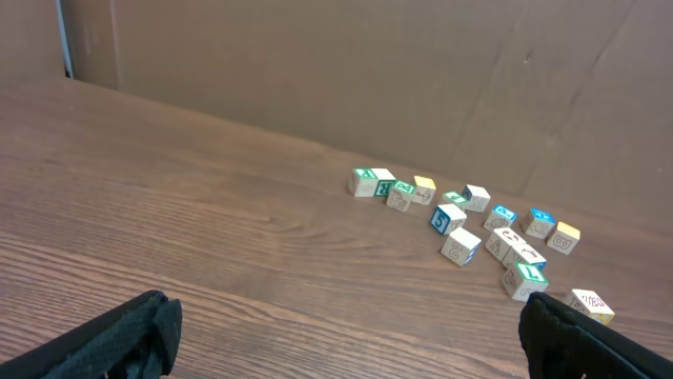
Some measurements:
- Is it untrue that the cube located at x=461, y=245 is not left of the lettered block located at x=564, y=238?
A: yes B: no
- A: yes
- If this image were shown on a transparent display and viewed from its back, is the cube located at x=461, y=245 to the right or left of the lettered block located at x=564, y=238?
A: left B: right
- B: right
